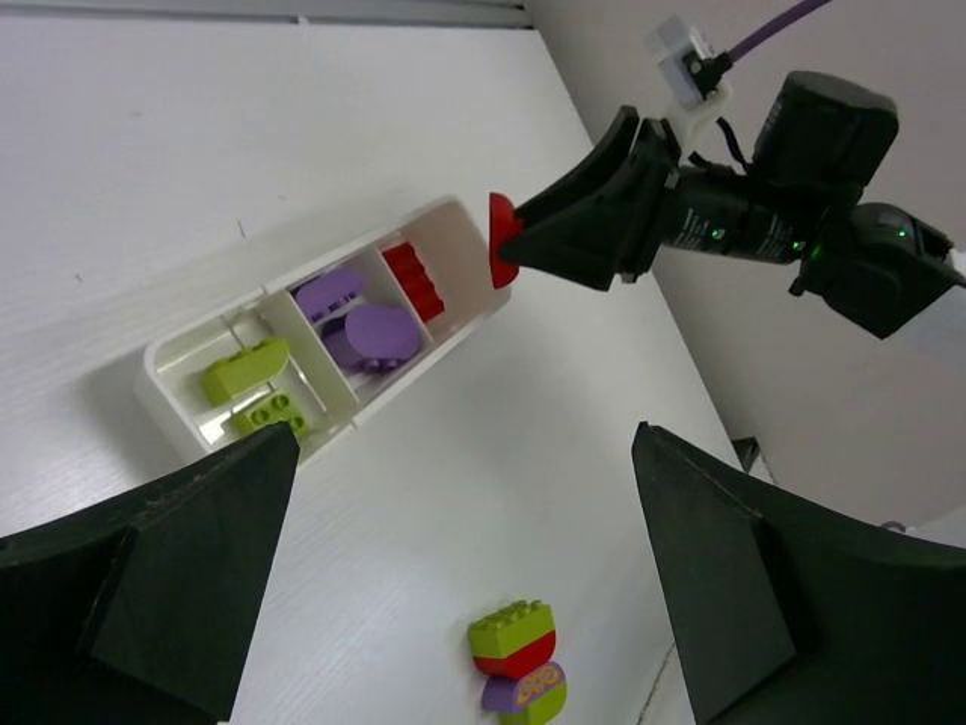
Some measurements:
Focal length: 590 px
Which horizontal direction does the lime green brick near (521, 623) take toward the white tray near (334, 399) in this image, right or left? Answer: Left.
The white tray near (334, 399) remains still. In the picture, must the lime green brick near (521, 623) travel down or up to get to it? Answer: Up.
